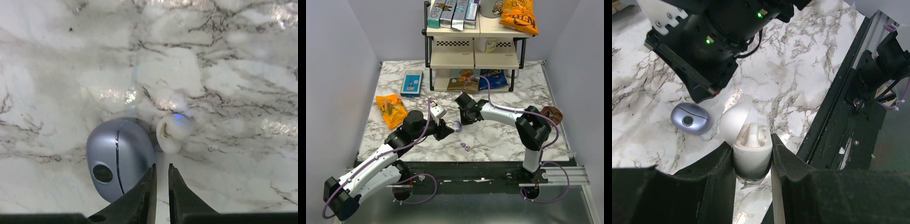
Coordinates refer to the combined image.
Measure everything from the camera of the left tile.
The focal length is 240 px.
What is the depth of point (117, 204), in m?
0.090
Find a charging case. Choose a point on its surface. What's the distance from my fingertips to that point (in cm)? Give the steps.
Where the fingertips would meet: at (162, 173), depth ≈ 14.9 cm
Charging case: at (120, 159), depth ≈ 15.0 cm
Forward = object depth - fingertip depth = 15.0 - 14.9 = 0.1 cm
Right of the fingertips ≈ -2.7 cm
Down from the fingertips ≈ -0.9 cm
Straight-line distance = sqrt(forward^2 + right^2 + down^2) = sqrt(0.1^2 + (-2.7)^2 + (-0.9)^2) = 2.8 cm
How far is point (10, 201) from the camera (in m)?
0.233
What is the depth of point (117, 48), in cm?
14.9
